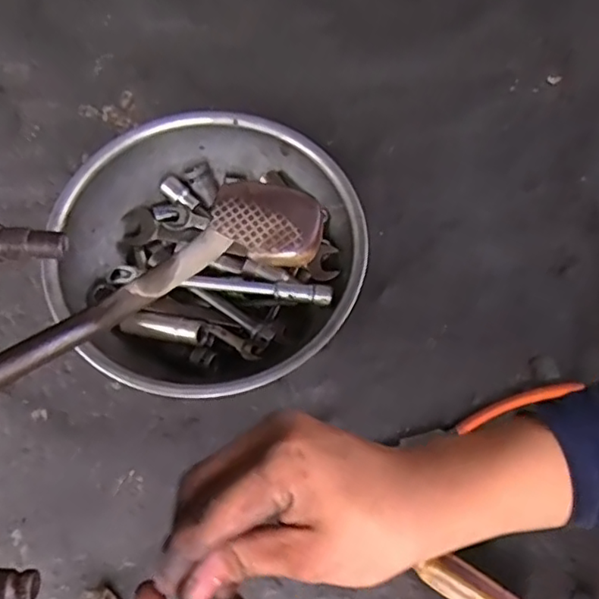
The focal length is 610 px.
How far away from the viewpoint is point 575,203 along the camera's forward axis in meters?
0.612

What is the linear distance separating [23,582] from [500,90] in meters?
0.648

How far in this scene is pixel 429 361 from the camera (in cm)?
56.1

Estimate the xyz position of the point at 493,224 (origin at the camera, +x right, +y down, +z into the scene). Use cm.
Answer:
(19.7, -7.6, 61.6)

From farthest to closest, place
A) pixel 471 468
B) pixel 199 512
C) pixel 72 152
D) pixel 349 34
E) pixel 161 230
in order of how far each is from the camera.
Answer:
pixel 349 34
pixel 72 152
pixel 161 230
pixel 471 468
pixel 199 512

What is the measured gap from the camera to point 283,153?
56.5cm

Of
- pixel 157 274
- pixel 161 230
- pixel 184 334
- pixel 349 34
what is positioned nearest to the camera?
pixel 157 274

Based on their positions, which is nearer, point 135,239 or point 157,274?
point 157,274

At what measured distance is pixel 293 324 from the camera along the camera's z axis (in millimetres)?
529

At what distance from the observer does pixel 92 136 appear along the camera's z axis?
2.163ft

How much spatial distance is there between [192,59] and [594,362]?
53.2 cm

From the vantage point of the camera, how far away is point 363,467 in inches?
10.40

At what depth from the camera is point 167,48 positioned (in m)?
0.703

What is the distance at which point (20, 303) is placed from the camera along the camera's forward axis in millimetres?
582

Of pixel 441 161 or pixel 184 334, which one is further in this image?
pixel 441 161

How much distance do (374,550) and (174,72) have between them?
56.3 cm

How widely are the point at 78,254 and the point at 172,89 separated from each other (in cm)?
23.6

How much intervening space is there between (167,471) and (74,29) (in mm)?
519

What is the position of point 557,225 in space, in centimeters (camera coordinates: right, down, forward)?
(26.0, -7.4, 61.0)

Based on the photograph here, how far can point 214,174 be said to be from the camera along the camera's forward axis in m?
0.601

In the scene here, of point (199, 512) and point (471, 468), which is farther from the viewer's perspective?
point (471, 468)

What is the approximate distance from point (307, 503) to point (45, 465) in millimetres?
351

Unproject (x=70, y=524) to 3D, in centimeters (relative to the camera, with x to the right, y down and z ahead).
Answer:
(-19.1, 18.7, 50.4)
